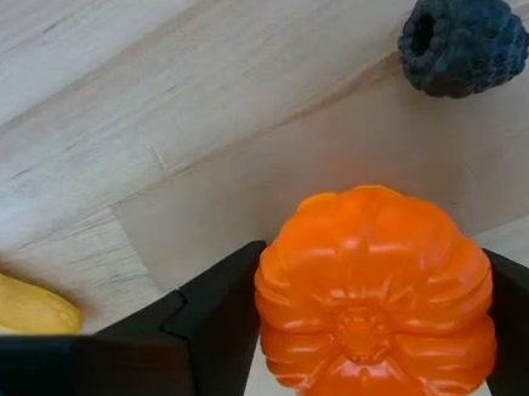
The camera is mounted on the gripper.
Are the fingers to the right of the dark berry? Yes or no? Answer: no
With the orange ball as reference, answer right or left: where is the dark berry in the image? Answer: right
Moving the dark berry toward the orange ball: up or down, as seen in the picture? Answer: down
